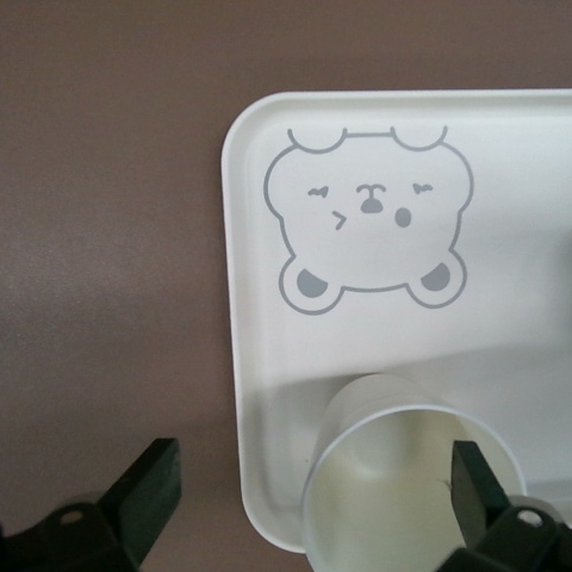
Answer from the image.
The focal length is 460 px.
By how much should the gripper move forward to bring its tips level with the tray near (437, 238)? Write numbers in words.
eight centimetres
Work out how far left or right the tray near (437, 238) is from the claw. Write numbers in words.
right: six centimetres
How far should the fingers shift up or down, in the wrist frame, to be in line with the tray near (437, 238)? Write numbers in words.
up: eight centimetres
